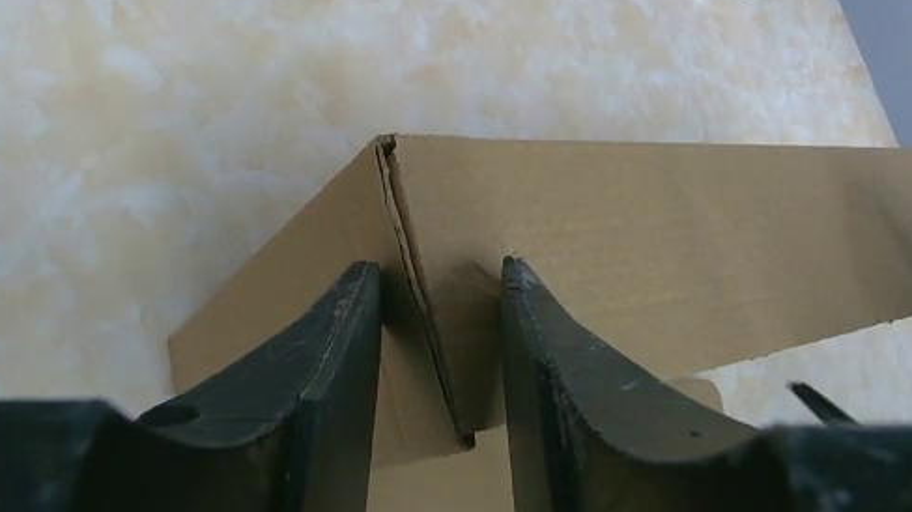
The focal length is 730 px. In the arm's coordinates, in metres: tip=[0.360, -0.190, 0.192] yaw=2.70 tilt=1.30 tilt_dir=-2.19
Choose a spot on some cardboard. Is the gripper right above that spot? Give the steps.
Cardboard: pixel (705, 258)
Where the gripper would land: (438, 280)
Offset right in the image ≈ 0.081 m
Offset up in the image ≈ 0.015 m
Image right, in the arm's axes = (cos(yaw), sin(yaw)) = (cos(2.70), sin(2.70)) = (-0.904, 0.427)
Image up, in the arm's axes = (-sin(yaw), cos(yaw)) = (-0.427, -0.904)
Move = offset right × image right + offset up × image up = 0.081 × (-0.904, 0.427) + 0.015 × (-0.427, -0.904) = (-0.080, 0.021) m
Goal = tip + move = (0.360, -0.190) + (-0.080, 0.021) = (0.280, -0.169) m
Length of the move = √((-0.080)² + 0.021²) = 0.083 m
Lined up (within 0.02 m)? 0.083 ≥ 0.02, so no
